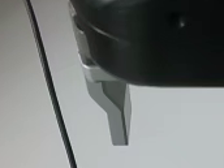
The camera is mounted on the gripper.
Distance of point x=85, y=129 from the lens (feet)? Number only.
4.6
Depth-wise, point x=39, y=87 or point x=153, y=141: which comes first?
point x=153, y=141
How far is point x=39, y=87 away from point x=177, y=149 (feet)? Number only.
2.0
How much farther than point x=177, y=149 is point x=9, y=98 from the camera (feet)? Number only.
1.0
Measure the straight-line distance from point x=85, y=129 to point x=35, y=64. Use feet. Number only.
1.4
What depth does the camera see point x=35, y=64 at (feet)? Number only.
5.5
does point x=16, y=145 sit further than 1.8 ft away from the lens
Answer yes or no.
yes
